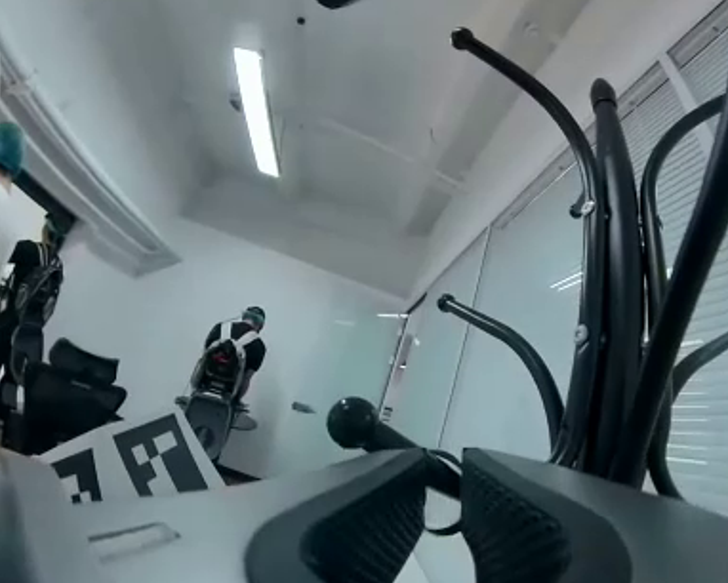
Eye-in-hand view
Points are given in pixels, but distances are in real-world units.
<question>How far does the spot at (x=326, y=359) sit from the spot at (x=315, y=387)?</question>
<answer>About 0.350 meters</answer>
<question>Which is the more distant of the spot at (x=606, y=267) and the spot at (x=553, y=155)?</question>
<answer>The spot at (x=553, y=155)</answer>
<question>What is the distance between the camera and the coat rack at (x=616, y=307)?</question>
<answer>About 0.133 meters</answer>
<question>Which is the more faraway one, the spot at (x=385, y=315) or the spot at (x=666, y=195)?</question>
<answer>The spot at (x=385, y=315)</answer>
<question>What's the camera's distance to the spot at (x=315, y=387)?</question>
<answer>About 3.281 meters</answer>
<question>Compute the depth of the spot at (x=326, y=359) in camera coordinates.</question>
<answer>About 3.372 meters</answer>
